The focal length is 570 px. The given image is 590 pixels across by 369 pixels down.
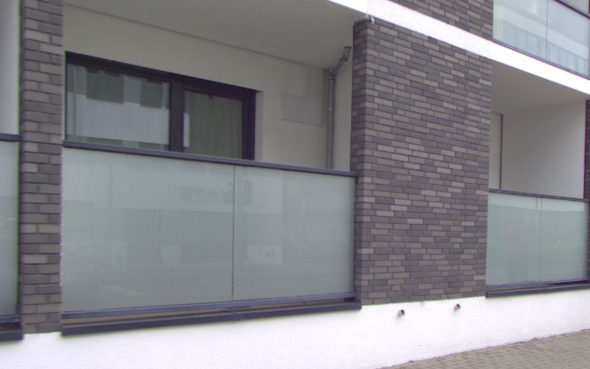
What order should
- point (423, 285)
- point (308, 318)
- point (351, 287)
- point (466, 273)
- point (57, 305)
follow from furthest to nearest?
point (466, 273) → point (423, 285) → point (351, 287) → point (308, 318) → point (57, 305)

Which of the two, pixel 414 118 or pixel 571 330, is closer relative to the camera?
pixel 414 118

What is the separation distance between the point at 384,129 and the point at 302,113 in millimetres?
1812

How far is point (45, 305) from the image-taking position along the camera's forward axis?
12.5 ft

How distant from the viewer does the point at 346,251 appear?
5.40m

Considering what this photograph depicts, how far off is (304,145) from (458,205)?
209 centimetres

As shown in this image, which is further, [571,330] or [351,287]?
[571,330]

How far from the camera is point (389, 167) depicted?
5.62 meters

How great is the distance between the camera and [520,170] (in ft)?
30.3

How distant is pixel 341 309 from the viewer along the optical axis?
525 cm

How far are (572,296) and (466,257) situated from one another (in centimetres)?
245

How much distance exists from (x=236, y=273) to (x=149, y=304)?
729 millimetres

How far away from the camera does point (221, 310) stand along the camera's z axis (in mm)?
4587

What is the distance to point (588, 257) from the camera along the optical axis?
808cm

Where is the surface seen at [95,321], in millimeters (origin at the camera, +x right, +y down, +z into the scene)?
(-1388, 928, 4063)

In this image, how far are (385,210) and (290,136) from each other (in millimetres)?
1986

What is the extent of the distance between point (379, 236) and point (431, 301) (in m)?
1.04

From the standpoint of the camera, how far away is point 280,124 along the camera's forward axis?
278 inches

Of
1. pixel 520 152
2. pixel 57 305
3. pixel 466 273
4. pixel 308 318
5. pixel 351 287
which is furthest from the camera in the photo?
pixel 520 152

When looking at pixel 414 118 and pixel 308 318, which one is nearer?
pixel 308 318

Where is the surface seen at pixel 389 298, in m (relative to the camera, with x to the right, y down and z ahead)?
(0.95, 1.09, 5.56)

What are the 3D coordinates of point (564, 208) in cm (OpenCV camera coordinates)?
(389, 33, 795)

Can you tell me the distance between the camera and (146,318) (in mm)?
4174
